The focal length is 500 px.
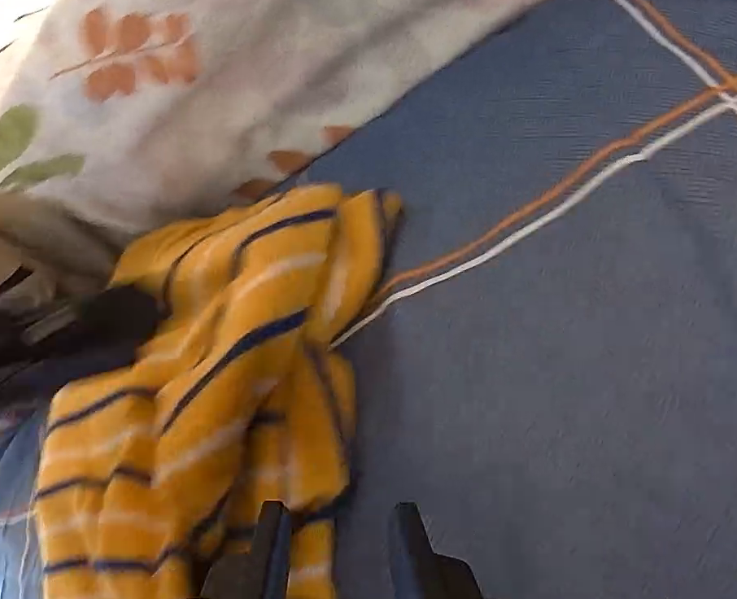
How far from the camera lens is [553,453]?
0.137 meters

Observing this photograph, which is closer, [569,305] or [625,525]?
[625,525]

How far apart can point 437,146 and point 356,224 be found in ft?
0.221

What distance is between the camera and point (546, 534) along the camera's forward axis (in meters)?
0.124

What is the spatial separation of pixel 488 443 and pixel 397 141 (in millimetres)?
189

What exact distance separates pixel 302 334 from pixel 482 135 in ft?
0.434

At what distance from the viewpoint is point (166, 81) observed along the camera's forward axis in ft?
0.943

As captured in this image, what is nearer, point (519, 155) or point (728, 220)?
point (728, 220)

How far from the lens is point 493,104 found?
0.239 m

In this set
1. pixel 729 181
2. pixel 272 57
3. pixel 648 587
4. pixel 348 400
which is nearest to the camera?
pixel 648 587

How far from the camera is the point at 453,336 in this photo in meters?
0.184

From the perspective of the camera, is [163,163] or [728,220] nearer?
[728,220]

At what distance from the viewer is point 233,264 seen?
0.201m

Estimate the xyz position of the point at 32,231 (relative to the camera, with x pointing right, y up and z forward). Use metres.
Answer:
(-0.299, 0.073, 0.379)

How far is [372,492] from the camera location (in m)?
0.171

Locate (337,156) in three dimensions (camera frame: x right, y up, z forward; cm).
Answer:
(-1.9, 9.2, 31.5)

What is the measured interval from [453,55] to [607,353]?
227mm

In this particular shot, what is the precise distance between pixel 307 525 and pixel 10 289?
1.178ft

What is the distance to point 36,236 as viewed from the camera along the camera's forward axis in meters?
0.386

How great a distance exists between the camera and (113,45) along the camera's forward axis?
0.843 ft

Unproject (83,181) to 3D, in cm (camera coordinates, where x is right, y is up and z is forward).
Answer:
(-20.6, 9.5, 32.1)

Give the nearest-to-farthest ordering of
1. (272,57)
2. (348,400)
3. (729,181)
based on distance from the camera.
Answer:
(729,181) < (348,400) < (272,57)

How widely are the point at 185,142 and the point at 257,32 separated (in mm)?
95
